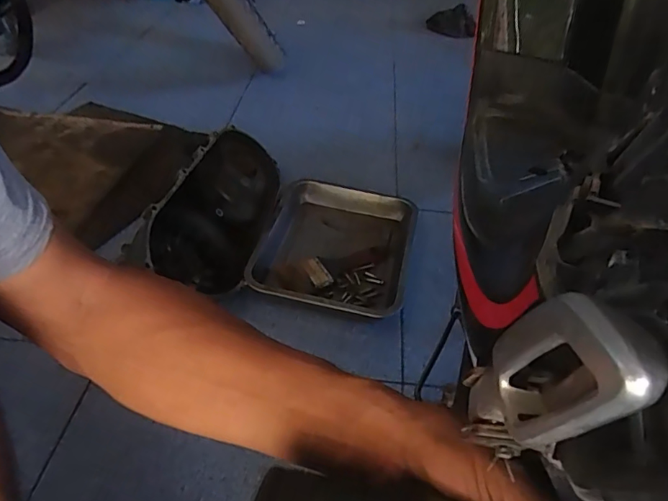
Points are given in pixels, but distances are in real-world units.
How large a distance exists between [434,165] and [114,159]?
722 mm

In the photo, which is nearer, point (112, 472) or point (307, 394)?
point (307, 394)

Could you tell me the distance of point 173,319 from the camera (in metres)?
0.319

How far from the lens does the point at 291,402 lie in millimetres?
290

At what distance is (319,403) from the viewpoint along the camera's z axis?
28.7 centimetres

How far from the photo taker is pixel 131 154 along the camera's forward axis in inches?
40.69

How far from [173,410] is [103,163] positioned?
0.864 metres

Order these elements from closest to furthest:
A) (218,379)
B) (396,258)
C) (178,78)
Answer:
(218,379) → (396,258) → (178,78)

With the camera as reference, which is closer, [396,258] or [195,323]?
[195,323]

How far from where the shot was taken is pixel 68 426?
0.589 metres

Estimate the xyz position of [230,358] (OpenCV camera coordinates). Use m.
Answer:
(-0.064, 0.067, 0.306)

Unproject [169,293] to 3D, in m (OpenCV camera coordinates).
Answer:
(-0.113, 0.029, 0.338)

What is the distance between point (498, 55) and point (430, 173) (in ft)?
1.628

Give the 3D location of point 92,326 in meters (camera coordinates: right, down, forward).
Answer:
(-0.159, 0.050, 0.325)

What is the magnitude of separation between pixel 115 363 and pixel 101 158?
850mm

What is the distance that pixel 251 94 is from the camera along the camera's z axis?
178.5 centimetres

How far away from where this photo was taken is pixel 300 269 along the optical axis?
81.4cm

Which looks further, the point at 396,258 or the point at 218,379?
the point at 396,258

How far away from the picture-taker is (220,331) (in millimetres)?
315

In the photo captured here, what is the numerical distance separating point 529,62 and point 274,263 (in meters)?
0.486

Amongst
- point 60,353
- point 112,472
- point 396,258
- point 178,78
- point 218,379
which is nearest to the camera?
point 218,379

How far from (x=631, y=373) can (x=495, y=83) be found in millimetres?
691

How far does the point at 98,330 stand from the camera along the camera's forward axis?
0.324 m
